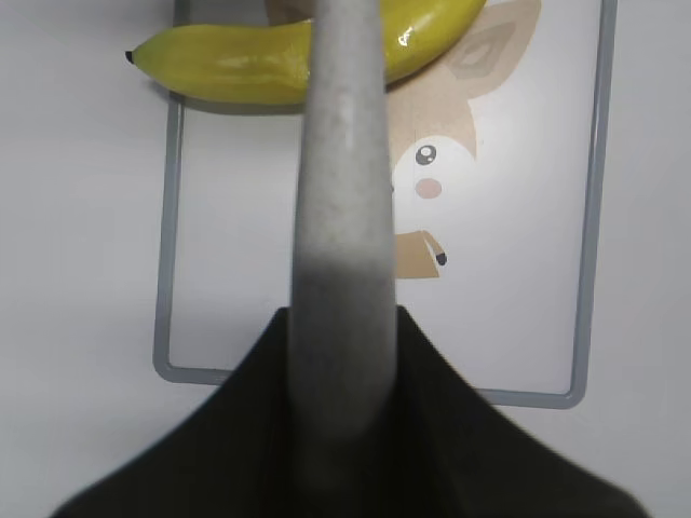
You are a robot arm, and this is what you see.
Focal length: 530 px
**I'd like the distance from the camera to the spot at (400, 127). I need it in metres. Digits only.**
0.270

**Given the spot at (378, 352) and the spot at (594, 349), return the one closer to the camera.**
spot at (378, 352)

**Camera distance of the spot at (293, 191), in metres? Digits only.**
0.273

